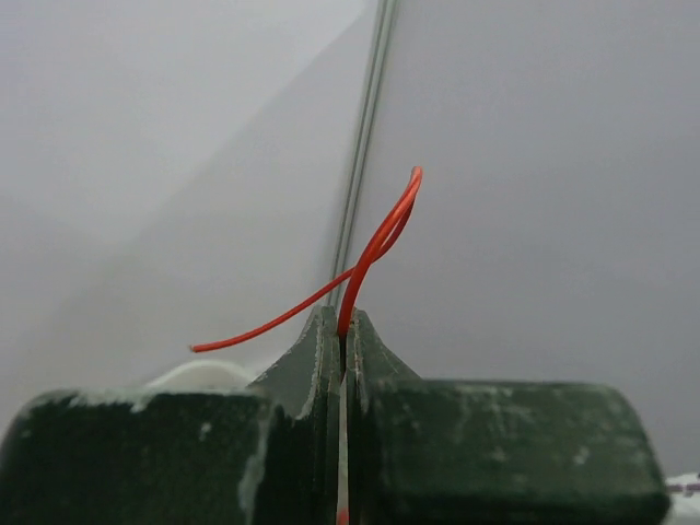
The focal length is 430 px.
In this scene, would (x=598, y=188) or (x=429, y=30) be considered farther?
(x=429, y=30)

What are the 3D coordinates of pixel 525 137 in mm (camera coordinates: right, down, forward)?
(322, -236, 788)

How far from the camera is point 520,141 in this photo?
0.796 meters

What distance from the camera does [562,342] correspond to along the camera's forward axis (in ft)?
2.635

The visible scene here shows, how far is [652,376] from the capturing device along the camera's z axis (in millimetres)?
716

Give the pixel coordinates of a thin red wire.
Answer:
(368, 254)

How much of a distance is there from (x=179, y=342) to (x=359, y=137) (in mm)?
622

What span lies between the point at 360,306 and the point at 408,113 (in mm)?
497

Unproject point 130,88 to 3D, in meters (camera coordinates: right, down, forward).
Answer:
(-0.330, -0.265, 0.636)

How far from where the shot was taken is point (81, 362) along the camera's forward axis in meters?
0.744

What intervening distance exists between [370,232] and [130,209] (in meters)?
0.553

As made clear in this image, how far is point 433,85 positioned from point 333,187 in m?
0.324

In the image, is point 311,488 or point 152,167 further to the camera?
point 152,167

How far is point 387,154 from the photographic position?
1.006 meters

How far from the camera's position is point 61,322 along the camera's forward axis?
2.269 feet

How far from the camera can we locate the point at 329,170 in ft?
3.339

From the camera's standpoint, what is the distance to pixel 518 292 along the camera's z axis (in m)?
0.845

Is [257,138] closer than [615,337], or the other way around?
[615,337]
